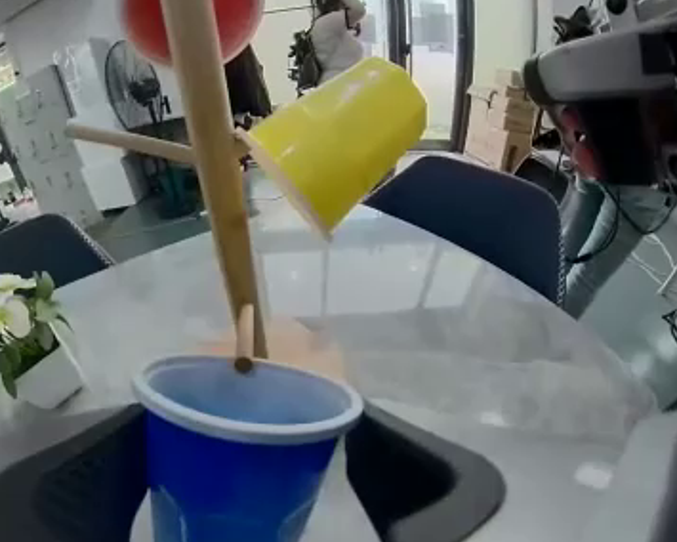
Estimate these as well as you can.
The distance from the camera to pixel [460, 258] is 0.44 m.
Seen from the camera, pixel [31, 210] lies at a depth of 2.32 m.
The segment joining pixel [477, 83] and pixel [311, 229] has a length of 3.69 m.
